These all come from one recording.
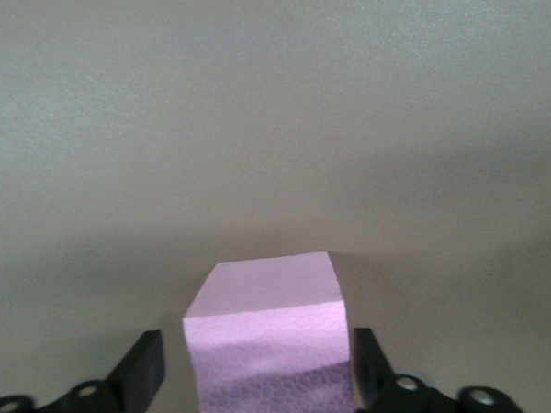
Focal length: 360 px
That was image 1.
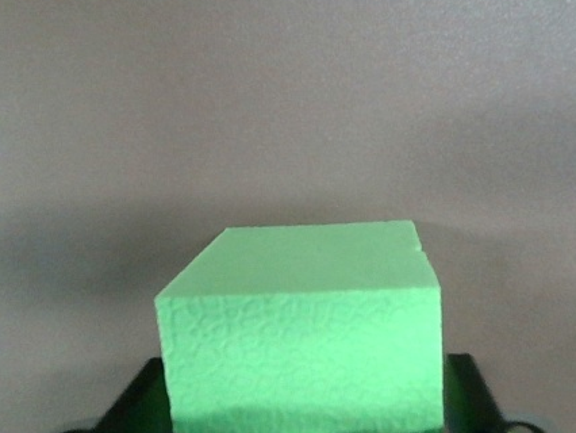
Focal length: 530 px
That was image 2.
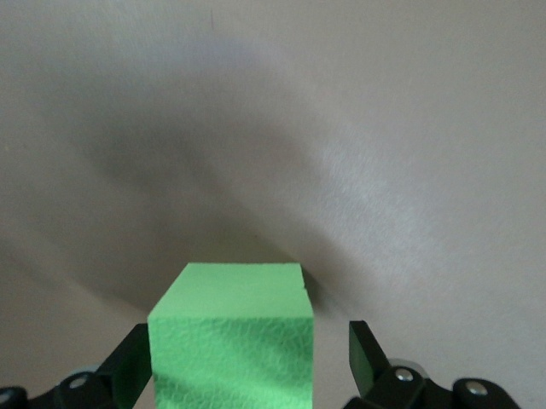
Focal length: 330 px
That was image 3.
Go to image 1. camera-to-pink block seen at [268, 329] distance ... 4.8 inches
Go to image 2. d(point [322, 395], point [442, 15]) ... 4.3 inches
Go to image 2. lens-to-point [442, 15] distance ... 5.8 inches
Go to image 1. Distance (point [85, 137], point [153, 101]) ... 1.5 inches
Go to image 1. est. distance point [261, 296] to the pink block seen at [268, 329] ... 0.6 inches
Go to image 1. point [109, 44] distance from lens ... 6.4 inches
